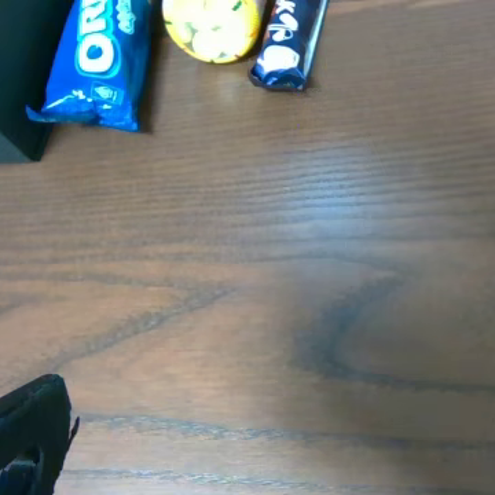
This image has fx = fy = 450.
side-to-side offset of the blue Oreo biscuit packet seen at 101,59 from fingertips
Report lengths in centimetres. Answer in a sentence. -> Lining my fingers up with the blue Oreo biscuit packet seen at 101,59 takes a sideways move of 10.2 cm to the left.
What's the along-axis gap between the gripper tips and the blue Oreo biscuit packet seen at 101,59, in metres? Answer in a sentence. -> To be level with the blue Oreo biscuit packet seen at 101,59, the gripper must still advance 0.200 m.
